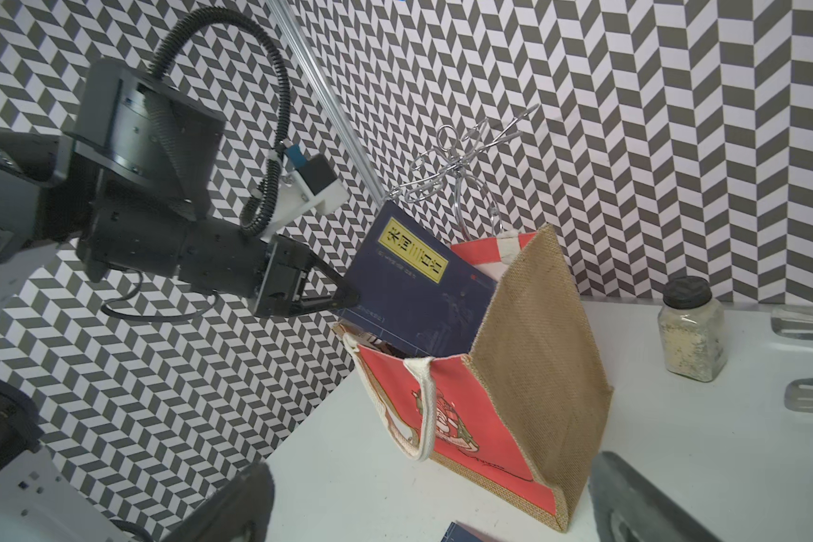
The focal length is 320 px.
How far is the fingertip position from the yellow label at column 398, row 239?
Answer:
28 cm
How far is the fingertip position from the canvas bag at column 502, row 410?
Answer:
19 cm
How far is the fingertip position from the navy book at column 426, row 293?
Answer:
29 cm
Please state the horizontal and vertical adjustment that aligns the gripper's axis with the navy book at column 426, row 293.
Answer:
right by 2 cm / down by 8 cm
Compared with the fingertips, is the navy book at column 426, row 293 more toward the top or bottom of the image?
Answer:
top
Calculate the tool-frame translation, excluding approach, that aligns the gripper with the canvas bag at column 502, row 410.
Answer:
right by 8 cm / down by 11 cm
